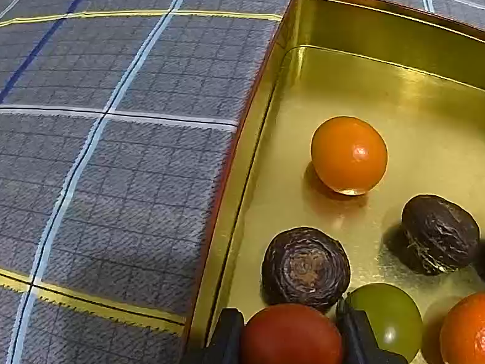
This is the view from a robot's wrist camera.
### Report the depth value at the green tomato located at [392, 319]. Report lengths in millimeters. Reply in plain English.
Looks like 129 mm.

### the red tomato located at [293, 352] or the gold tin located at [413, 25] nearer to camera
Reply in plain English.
The red tomato is closer to the camera.

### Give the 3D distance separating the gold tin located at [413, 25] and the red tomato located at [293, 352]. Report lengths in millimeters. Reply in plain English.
Just about 202 mm.

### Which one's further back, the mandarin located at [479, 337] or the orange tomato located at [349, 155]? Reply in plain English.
The more distant is the orange tomato.

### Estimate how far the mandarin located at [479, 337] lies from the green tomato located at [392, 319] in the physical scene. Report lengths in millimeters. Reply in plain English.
Close to 40 mm.

